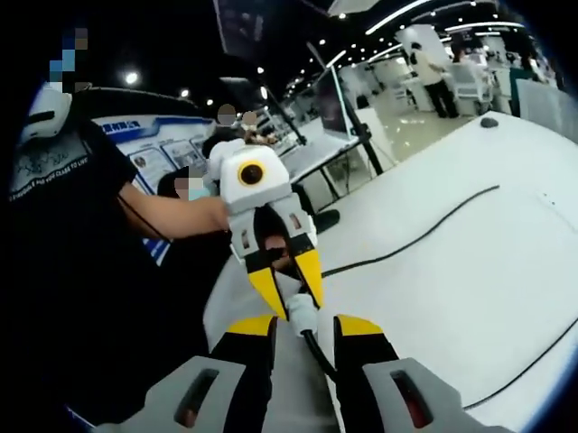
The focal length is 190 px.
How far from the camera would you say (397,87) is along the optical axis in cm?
292.7

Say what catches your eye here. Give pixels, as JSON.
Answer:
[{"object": "black cable", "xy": [316, 346]}]

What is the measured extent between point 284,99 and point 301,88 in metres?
0.606

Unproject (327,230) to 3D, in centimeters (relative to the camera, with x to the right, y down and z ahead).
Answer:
(8.1, 1.6, 51.9)

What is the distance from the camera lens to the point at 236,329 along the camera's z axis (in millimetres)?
82

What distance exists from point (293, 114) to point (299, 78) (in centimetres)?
108.3

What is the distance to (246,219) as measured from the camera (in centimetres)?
19.0

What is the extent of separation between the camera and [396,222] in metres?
0.395

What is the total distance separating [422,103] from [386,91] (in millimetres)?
1843

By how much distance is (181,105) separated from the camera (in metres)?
2.523

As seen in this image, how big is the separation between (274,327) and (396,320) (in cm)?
24.1

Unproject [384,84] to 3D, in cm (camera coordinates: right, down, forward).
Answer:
(237.5, -385.6, 379.0)

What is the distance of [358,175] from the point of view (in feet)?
7.150

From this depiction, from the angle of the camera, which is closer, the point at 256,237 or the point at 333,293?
the point at 256,237

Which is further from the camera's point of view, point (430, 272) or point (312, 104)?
point (312, 104)

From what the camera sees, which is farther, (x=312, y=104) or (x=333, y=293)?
(x=312, y=104)

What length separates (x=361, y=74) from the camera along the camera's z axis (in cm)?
398.4

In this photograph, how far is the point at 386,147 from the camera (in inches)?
73.82
